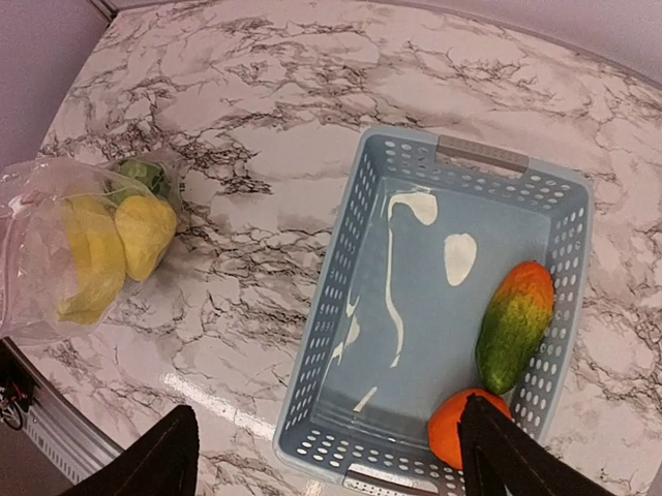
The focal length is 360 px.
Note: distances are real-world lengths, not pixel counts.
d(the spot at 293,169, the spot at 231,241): 0.107 meters
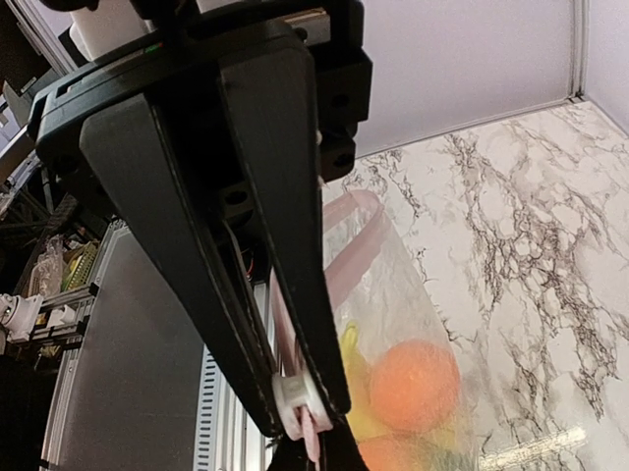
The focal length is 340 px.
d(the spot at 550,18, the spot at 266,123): 0.773 meters
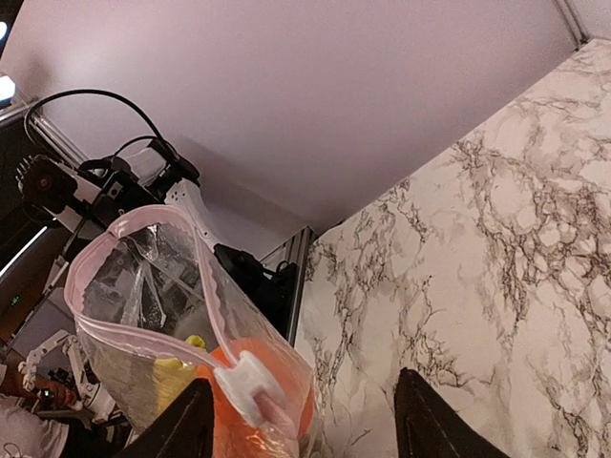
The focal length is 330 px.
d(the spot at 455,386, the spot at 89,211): 0.363 meters
